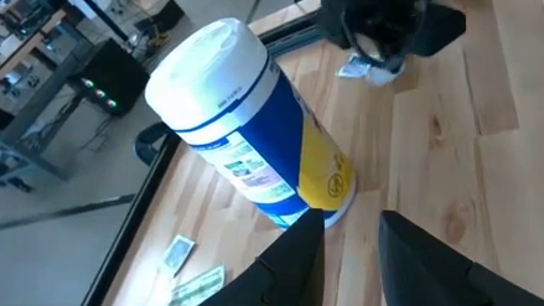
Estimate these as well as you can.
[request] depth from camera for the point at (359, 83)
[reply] 0.583m or so.
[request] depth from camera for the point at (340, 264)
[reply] 0.399m or so.
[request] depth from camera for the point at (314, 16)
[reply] 0.762m or so.
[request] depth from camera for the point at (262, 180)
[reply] 0.379m or so.
